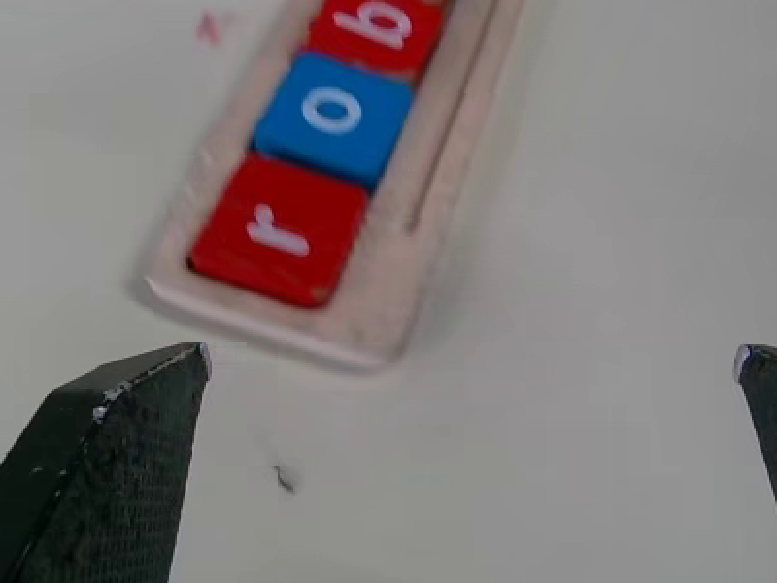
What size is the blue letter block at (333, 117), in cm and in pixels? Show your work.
Actual size ≈ 3.1 cm
Endpoints: (274, 97), (396, 140)
Apparent size = √((396 − 274)² + (140 − 97)²) = 129 px
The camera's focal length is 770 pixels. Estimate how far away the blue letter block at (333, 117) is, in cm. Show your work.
Distance = focal length × actual size / apparent size = 770 × 3.1 / 129 = 18.5 cm
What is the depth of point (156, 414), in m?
0.08
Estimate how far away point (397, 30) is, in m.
0.20
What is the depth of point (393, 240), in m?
0.17
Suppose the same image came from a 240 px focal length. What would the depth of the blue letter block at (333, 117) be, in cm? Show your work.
Distance = focal length × actual size / apparent size = 240 × 3.1 / 129 = 5.8 cm
